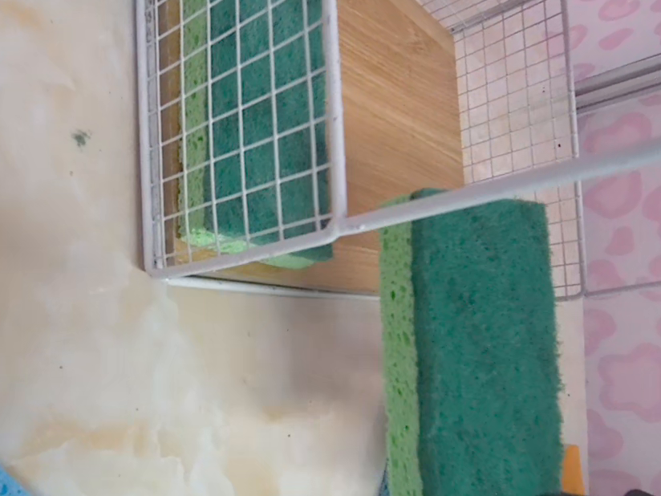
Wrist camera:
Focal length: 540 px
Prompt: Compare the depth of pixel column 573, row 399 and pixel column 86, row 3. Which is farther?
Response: pixel column 573, row 399

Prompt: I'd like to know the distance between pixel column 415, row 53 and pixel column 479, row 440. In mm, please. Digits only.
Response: 260

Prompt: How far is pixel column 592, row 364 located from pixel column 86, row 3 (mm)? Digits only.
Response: 790

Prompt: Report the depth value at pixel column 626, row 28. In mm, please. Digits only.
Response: 819

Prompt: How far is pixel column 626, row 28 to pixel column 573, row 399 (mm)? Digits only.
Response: 434

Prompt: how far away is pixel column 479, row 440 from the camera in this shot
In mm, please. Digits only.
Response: 204

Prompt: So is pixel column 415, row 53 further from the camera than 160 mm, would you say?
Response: yes

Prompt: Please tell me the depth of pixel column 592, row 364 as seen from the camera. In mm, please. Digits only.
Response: 817

